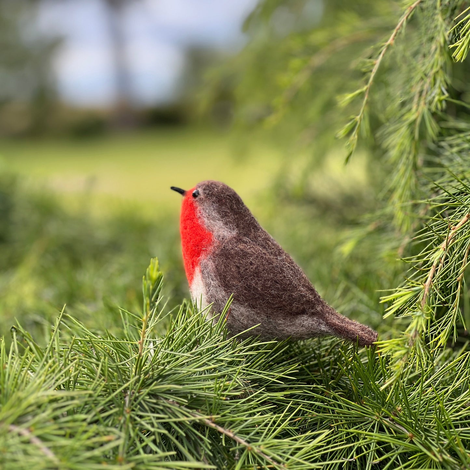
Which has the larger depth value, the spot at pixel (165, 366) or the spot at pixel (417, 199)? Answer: the spot at pixel (417, 199)
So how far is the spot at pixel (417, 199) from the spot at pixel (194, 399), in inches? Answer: around 5.6 inches
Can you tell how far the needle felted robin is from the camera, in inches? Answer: around 10.6 inches
